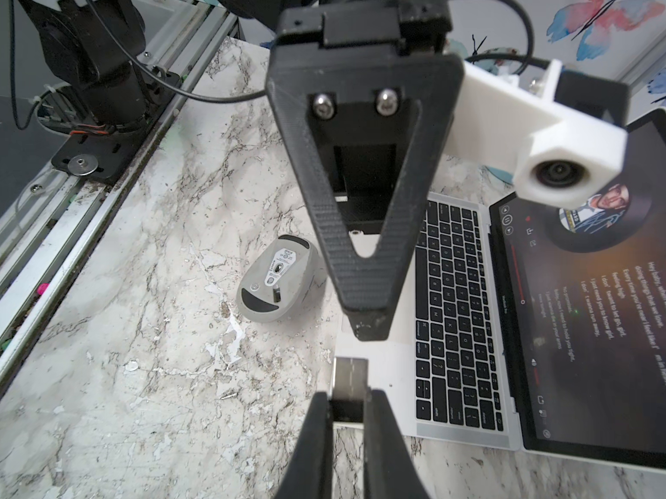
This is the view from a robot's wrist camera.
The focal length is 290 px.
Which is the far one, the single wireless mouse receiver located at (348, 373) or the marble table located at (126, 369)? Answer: the marble table
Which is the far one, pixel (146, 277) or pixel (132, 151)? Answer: pixel (132, 151)
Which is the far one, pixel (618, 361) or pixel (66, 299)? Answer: pixel (66, 299)
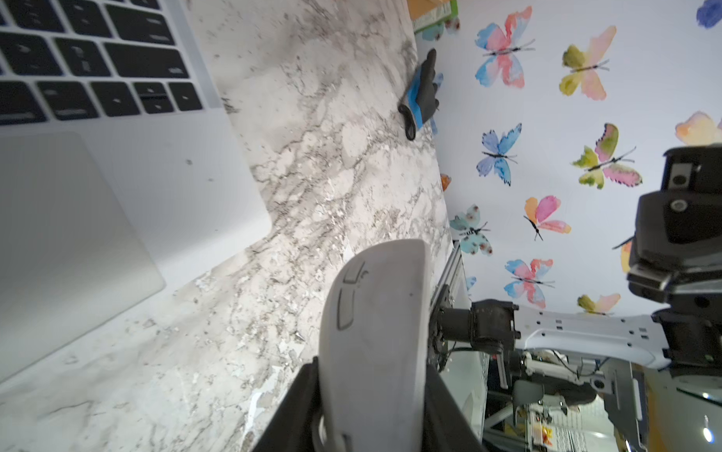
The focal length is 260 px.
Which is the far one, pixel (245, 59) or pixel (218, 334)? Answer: pixel (245, 59)
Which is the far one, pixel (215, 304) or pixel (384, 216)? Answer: pixel (384, 216)
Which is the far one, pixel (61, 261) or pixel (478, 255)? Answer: pixel (478, 255)
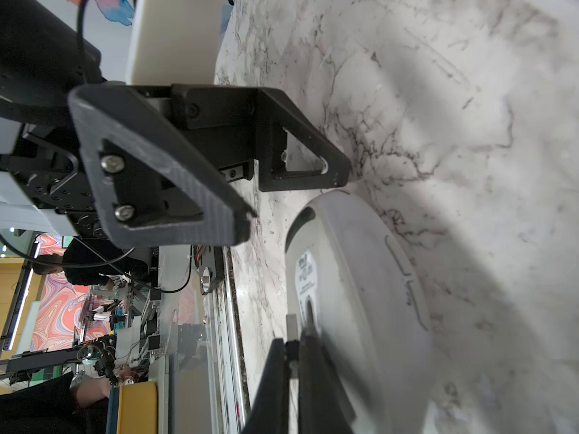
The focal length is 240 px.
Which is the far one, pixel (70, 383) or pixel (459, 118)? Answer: pixel (70, 383)
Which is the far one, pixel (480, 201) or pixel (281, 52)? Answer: pixel (281, 52)
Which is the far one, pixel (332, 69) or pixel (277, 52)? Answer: pixel (277, 52)
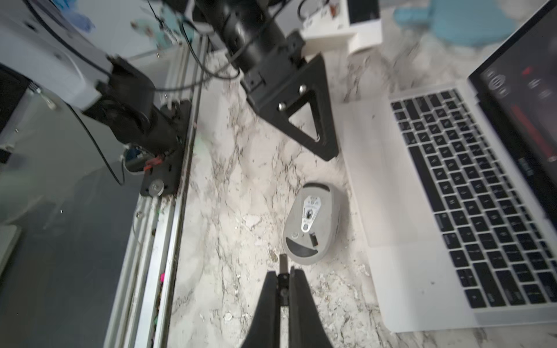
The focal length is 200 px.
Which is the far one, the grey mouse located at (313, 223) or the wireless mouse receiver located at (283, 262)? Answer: the grey mouse
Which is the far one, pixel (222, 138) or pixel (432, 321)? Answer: pixel (222, 138)
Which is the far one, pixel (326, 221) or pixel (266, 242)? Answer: pixel (266, 242)
